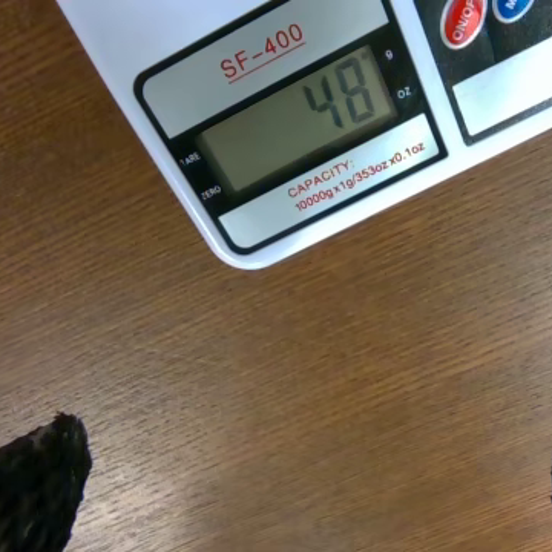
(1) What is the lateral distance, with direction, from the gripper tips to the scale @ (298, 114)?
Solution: 0.9 cm left
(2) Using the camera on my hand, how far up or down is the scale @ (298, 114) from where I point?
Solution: 5.3 cm up
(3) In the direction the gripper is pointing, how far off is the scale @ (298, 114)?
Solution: 6.9 cm
